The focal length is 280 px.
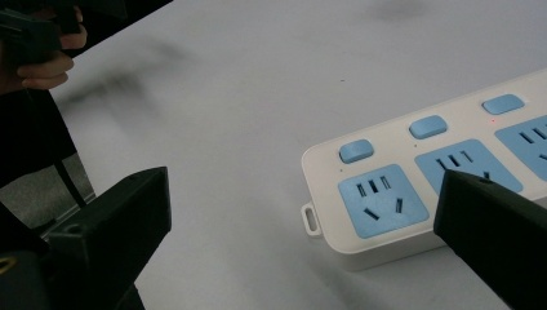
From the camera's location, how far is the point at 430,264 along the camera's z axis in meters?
0.141

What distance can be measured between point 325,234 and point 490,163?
0.087 m

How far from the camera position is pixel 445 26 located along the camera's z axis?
252mm

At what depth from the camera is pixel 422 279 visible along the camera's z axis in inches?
5.44

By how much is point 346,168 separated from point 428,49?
6.26 inches

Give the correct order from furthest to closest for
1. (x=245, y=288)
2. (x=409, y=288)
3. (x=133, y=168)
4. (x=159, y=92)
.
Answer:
(x=159, y=92) → (x=133, y=168) → (x=245, y=288) → (x=409, y=288)

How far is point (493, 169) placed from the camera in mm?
132

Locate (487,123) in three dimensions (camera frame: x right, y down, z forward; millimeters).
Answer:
(114, -17, 149)

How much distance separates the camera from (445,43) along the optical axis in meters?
0.239

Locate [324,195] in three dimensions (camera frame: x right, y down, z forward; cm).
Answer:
(2.8, 2.2, 15.1)

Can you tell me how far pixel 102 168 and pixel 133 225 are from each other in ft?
0.774

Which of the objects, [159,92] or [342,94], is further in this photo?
[159,92]

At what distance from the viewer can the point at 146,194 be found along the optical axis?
0.078 metres

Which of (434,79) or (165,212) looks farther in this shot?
(434,79)

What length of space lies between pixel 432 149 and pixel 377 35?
170 millimetres

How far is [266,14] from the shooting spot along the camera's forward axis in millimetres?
374

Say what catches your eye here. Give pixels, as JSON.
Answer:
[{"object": "strip", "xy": [440, 175]}]

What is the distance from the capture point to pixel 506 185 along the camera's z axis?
0.126 m
